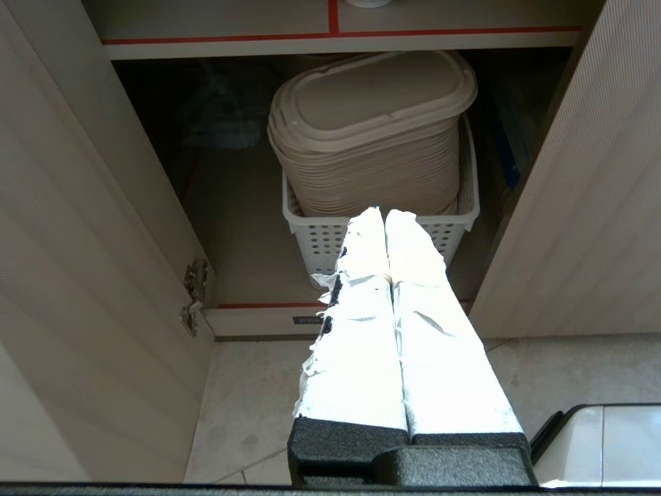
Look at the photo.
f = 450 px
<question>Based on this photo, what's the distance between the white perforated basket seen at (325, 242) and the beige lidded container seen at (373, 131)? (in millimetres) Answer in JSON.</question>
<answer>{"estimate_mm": 187}</answer>
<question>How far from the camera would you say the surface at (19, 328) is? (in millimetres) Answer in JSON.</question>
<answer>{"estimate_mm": 338}</answer>
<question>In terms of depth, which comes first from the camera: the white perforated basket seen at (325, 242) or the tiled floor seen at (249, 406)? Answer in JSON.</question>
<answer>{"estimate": "white perforated basket"}</answer>
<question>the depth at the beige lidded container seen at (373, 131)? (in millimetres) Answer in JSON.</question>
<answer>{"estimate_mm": 499}</answer>
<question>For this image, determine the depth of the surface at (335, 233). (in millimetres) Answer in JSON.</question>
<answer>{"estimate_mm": 612}</answer>
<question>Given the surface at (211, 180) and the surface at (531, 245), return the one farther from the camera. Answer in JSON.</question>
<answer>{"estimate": "surface at (211, 180)"}</answer>
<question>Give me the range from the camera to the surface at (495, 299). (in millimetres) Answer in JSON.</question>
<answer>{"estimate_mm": 610}</answer>
